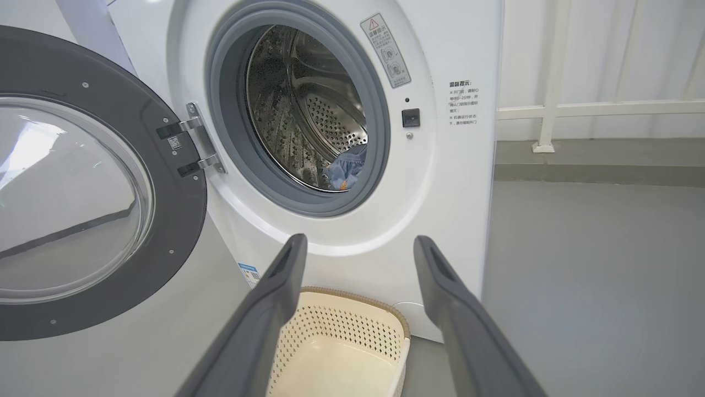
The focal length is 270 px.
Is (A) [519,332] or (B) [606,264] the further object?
(B) [606,264]

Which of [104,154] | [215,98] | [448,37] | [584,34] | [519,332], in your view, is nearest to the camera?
[448,37]

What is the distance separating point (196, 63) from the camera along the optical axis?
0.411 meters

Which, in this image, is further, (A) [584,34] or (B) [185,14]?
(A) [584,34]

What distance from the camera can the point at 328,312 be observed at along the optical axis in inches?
21.26

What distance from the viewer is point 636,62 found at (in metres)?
0.755

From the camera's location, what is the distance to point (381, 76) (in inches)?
12.35

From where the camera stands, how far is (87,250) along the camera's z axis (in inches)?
15.49

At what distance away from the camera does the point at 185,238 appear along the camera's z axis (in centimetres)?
49.7

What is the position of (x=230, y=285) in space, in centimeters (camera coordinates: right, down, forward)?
(-36.4, 25.9, 80.6)

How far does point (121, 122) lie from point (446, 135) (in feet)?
1.511

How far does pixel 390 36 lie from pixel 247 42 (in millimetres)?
229

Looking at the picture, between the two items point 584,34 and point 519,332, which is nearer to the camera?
point 519,332

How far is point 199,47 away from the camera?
0.394 m

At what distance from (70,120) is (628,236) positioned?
45.31 inches

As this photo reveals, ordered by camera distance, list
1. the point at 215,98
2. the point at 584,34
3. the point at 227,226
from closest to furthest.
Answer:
1. the point at 215,98
2. the point at 227,226
3. the point at 584,34

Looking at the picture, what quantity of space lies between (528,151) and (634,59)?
38.6 cm

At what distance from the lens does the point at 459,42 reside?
0.253m

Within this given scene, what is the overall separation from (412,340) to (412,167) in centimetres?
36.3

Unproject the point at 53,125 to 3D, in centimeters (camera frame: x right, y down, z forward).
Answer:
(-38.5, -9.5, 32.6)

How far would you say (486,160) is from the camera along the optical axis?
11.72 inches

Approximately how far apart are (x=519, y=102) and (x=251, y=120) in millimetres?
878

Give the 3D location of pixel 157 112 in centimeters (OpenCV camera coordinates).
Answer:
(-31.0, -13.8, 42.1)
